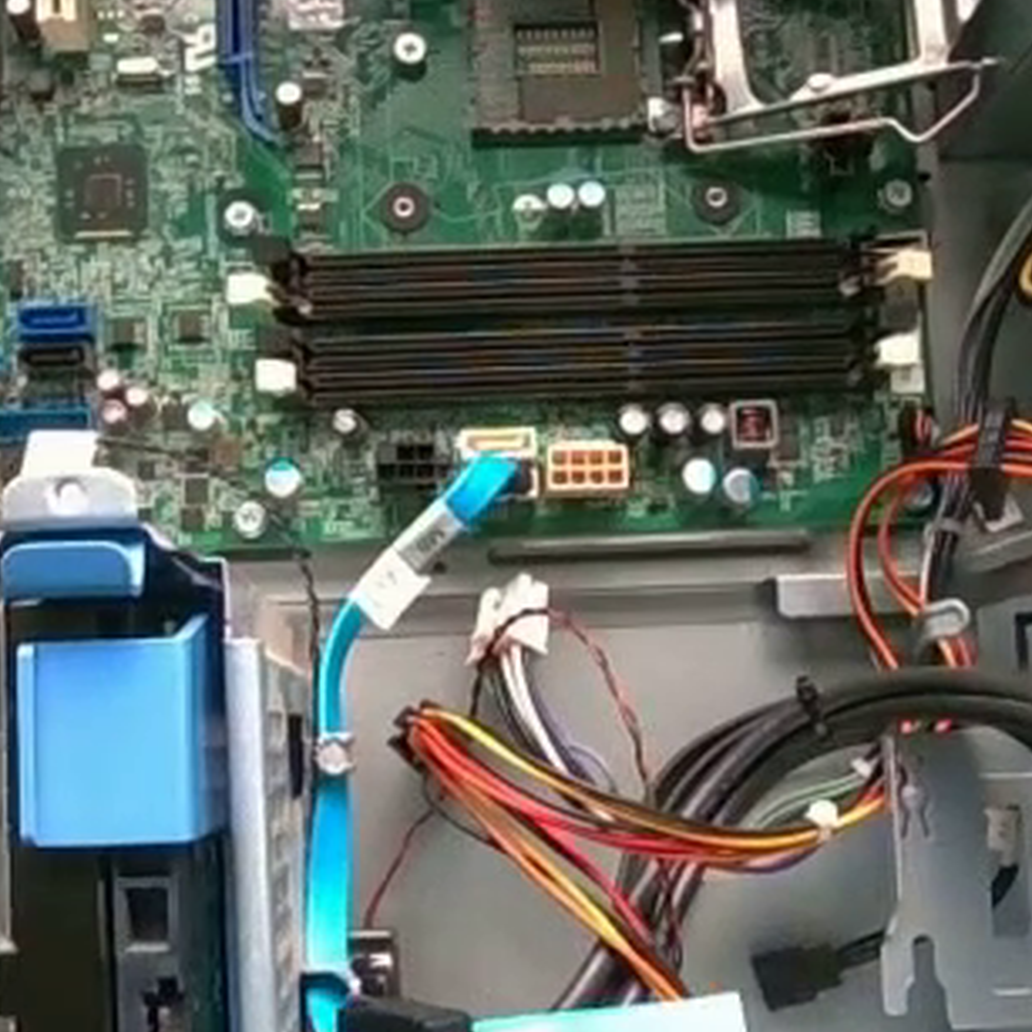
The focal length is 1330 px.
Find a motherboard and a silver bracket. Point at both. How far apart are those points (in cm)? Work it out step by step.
Motherboard: at (307, 193), depth ≈ 31.7 cm
Silver bracket: at (724, 115), depth ≈ 31.2 cm
Difference in the image plane ≈ 10.0 cm
Depth difference = 31.7 - 31.2 = 0.5 cm
Straight-line distance = sqrt(difference in the image plane^2 + depth difference^2) = sqrt(10.0^2 + 0.5^2) = 10.0 cm
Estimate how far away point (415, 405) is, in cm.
31.3
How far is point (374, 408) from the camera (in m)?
0.314
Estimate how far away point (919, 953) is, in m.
0.273
